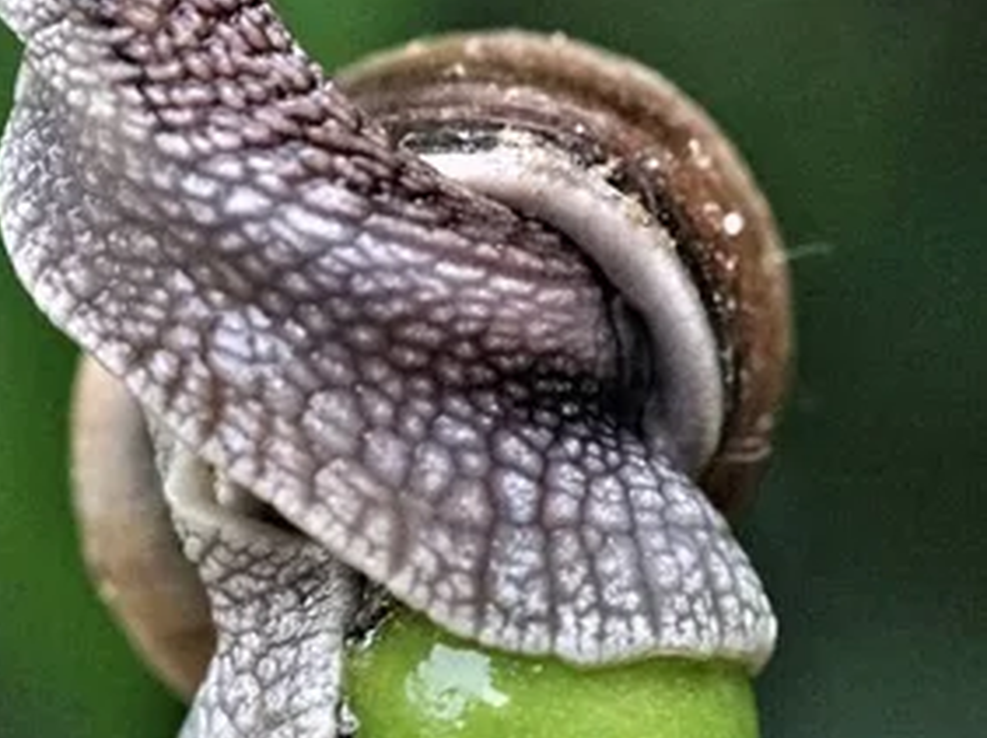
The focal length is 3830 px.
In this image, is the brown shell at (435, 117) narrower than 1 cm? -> Nope
